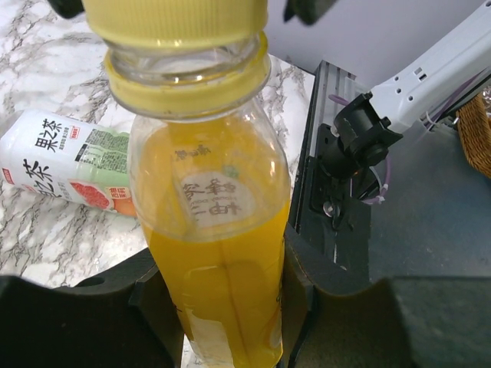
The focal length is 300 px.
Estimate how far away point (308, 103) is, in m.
0.62
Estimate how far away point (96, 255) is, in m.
0.34
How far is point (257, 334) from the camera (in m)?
0.10
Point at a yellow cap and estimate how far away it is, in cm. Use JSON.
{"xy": [195, 27], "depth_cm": 5.0}
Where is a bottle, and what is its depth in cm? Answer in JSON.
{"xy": [57, 156], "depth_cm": 30.7}
